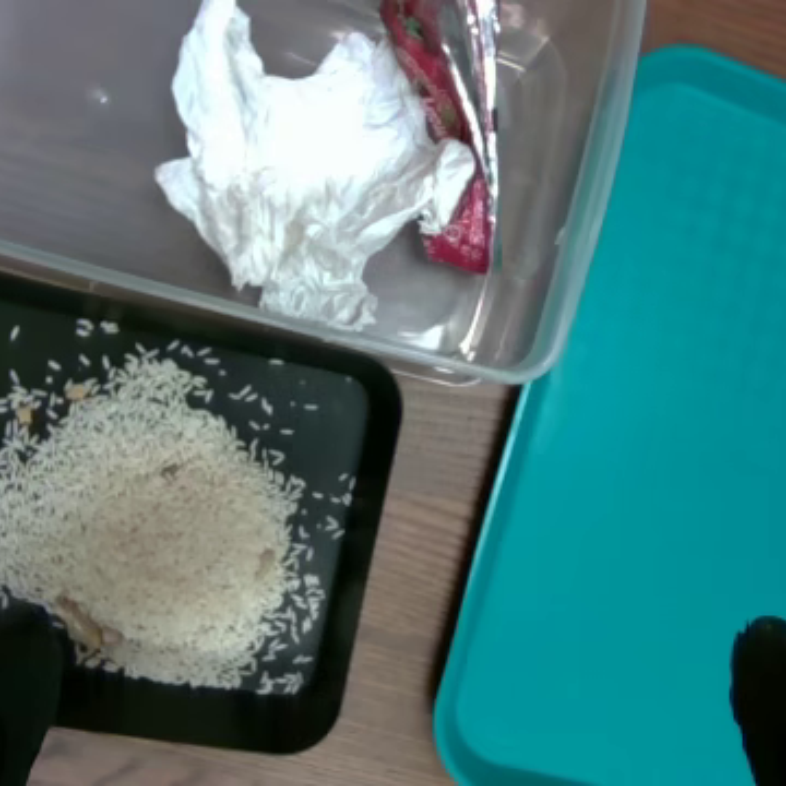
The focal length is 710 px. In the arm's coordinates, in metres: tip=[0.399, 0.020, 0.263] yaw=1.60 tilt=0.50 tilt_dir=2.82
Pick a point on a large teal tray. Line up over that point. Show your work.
Large teal tray: pixel (763, 450)
Where the gripper would land: (300, 466)
Gap right in the picture ≈ 0.259 m
Gap up in the picture ≈ 0.006 m
Picture right, in the arm's axes = (cos(yaw), sin(yaw)) = (cos(1.60), sin(1.60)) = (-0.029, 1.000)
Picture up, in the arm's axes = (-sin(yaw), cos(yaw)) = (-1.000, -0.029)
Move = gap right × picture right + gap up × picture up = 0.259 × (-0.029, 1.000) + 0.006 × (-1.000, -0.029) = (-0.014, 0.259) m
New position = tip + move = (0.399, 0.020) + (-0.014, 0.259) = (0.385, 0.279) m
Distance to move = √((-0.014)² + 0.259²) = 0.259 m
Already lined up (within 0.02 m)? 0.259 ≥ 0.02, so no
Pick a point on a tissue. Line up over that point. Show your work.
Tissue: pixel (317, 171)
Where the gripper would land: (300, 466)
Gap right in the picture ≈ 0.005 m
Gap up in the picture ≈ 0.140 m
Picture right, in the arm's axes = (cos(yaw), sin(yaw)) = (cos(1.60), sin(1.60)) = (-0.029, 1.000)
Picture up, in the arm's axes = (-sin(yaw), cos(yaw)) = (-1.000, -0.029)
Move = gap right × picture right + gap up × picture up = 0.005 × (-0.029, 1.000) + 0.140 × (-1.000, -0.029) = (-0.140, 0.001) m
New position = tip + move = (0.399, 0.020) + (-0.140, 0.001) = (0.259, 0.021) m
Distance to move = √((-0.140)² + 0.001²) = 0.140 m
Already lined up (within 0.02 m)? 0.140 ≥ 0.02, so no
